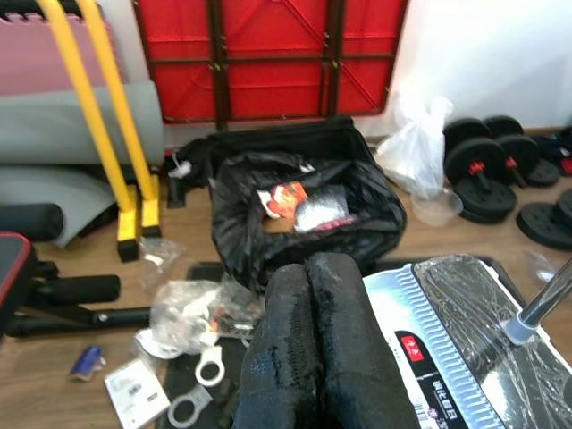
Which is the far one, the open black rubbish bag at (304, 214) or the surface at (385, 163)?
Answer:
The surface at (385, 163)
Which is the far one, the surface at (171, 305) or the white bag at (416, 147)?
Answer:
The white bag at (416, 147)
Which is the far one, the surface at (164, 264) or the surface at (250, 225)?
Answer:
The surface at (164, 264)
Which is the far one, the surface at (83, 136) or the surface at (242, 248)?
Answer:
The surface at (83, 136)
how far the open black rubbish bag at (304, 214) from the white bag at (416, 147)
Answer:
54.1 cm
What distance is the surface at (319, 177) from the camera at?
Answer:
102.4 cm
what is distance between the surface at (242, 248) and the surface at (171, 305)
Answer:
25.0 cm
Not the pixel distance, the real one: how far is the surface at (319, 177) from the surface at (250, 225)?
Answer:
27.6 cm
